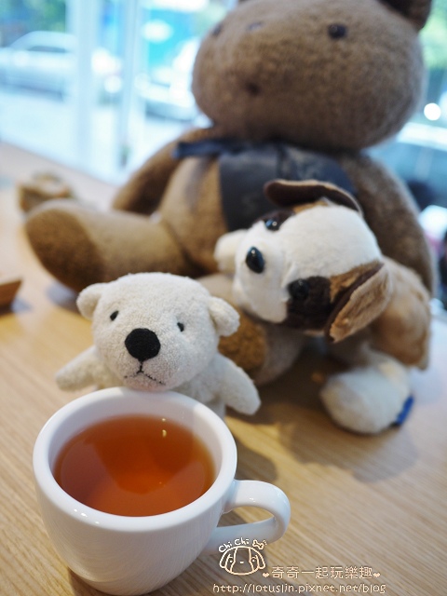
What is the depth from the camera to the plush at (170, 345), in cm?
29.4
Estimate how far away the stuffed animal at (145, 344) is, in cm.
29.4
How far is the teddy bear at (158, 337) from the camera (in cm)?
29.4
